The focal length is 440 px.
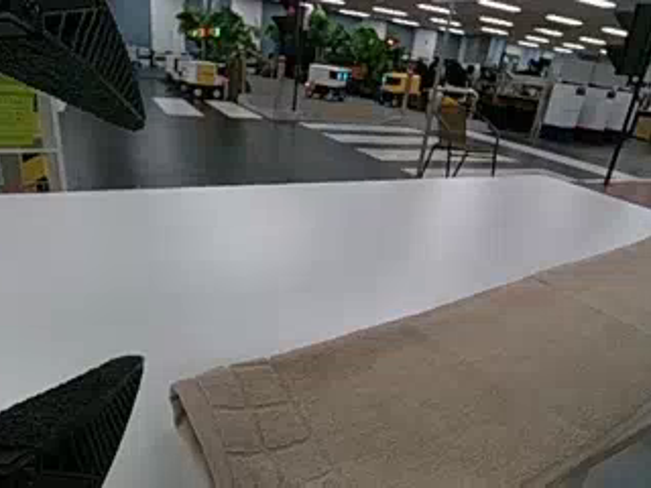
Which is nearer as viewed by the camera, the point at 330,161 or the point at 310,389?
the point at 310,389

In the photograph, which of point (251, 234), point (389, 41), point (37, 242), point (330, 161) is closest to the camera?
point (37, 242)

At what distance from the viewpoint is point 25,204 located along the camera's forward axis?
556 millimetres

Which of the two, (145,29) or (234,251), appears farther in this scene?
(145,29)

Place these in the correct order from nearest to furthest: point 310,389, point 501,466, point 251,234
1. point 501,466
2. point 310,389
3. point 251,234

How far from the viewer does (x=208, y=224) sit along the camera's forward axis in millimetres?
566

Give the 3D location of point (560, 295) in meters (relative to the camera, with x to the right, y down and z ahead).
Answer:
(0.261, 0.058, 0.491)

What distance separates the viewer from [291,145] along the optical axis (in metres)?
5.190

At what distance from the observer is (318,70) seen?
21.702 feet

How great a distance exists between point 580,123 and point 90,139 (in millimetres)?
6801

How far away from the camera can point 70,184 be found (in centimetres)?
315.1

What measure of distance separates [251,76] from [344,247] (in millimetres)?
6941

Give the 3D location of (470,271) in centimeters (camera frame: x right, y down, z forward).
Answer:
(17.3, 3.3, 52.8)

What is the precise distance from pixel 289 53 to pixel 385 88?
1532mm

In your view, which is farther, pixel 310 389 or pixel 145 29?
pixel 145 29

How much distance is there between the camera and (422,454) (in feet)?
0.880

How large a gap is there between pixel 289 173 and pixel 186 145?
4.507 feet

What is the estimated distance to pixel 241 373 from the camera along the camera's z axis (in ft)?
1.032

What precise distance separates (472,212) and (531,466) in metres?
0.529

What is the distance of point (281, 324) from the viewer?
1.254 ft

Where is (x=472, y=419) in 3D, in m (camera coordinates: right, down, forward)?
(0.100, 0.119, 0.299)

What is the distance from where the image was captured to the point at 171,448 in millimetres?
255

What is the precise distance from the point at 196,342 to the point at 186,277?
0.107m
